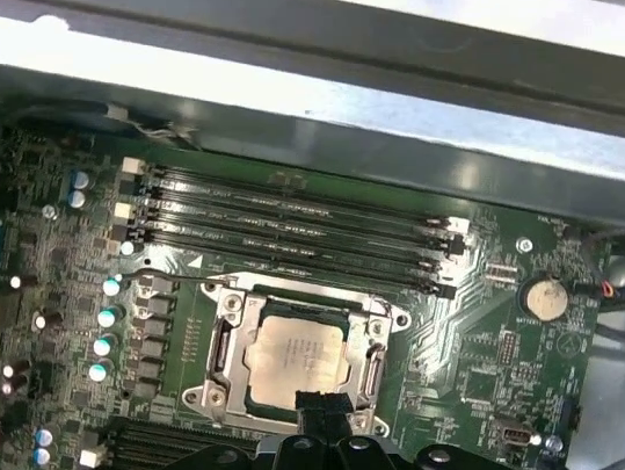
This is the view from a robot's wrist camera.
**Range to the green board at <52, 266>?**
0.219 meters.

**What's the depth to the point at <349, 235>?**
0.223 meters.

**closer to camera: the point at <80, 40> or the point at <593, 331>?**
The point at <80, 40>.

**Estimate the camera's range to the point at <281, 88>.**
0.072 meters.

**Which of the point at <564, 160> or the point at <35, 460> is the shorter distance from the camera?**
The point at <564, 160>.

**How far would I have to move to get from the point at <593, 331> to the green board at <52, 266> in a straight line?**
0.271 meters.

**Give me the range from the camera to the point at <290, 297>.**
0.221 meters.

